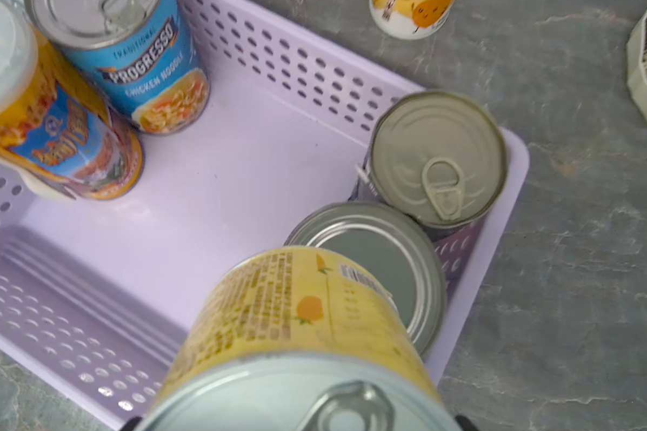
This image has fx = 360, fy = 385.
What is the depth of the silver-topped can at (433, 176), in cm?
18.4
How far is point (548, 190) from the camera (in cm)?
30.2
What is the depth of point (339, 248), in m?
0.186
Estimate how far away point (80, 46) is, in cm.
21.0
